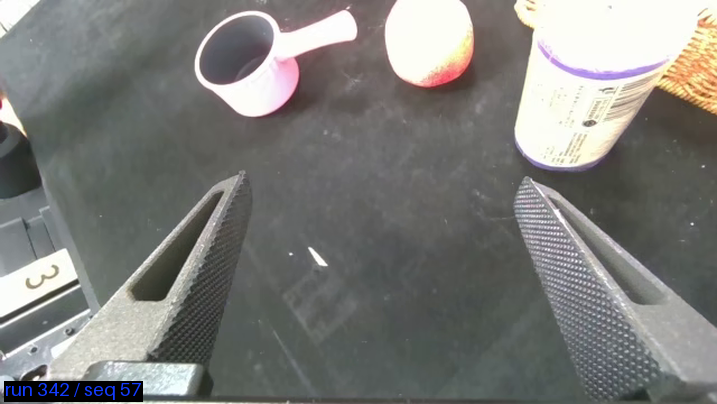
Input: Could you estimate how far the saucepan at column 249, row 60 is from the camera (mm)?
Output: about 398 mm
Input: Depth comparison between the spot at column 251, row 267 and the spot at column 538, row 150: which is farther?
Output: the spot at column 251, row 267
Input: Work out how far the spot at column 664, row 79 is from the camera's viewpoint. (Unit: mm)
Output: about 252 mm
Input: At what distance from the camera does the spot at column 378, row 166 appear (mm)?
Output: about 309 mm
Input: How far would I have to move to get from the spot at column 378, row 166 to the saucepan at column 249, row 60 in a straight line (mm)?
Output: about 206 mm
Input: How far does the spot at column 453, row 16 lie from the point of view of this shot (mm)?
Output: about 268 mm
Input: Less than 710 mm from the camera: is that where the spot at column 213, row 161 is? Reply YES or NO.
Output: YES
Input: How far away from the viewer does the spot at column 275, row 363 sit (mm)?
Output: about 279 mm
